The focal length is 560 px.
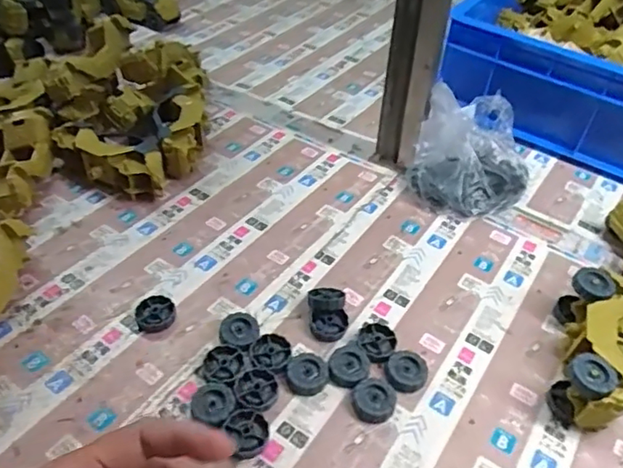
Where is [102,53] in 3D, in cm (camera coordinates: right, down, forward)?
(-29.8, -25.8, 80.3)

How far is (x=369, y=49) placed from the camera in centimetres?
108.9

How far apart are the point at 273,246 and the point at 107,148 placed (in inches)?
10.09

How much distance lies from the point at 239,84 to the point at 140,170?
341mm

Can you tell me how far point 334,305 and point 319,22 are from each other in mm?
817

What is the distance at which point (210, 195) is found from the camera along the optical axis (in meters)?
0.733

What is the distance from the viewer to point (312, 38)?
3.691ft

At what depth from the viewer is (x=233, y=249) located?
0.651 m

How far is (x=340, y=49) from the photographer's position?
1.083 meters

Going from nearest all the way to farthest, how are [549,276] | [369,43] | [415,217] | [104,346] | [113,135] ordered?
[104,346]
[549,276]
[415,217]
[113,135]
[369,43]

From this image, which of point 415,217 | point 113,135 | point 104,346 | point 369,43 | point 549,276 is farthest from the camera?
point 369,43

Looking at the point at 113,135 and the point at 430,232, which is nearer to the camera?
the point at 430,232

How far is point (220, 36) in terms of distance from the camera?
1121mm

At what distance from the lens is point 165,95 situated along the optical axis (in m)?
0.822

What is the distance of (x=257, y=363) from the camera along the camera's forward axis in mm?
523

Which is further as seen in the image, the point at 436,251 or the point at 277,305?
the point at 436,251

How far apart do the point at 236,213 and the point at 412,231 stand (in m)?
0.219

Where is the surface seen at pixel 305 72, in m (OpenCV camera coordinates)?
(-0.011, -0.287, 1.000)

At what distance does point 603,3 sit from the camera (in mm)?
830

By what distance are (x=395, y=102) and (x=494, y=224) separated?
0.652ft

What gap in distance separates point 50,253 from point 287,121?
0.395 metres

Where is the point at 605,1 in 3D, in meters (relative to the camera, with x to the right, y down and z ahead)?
(0.434, -0.344, 0.831)
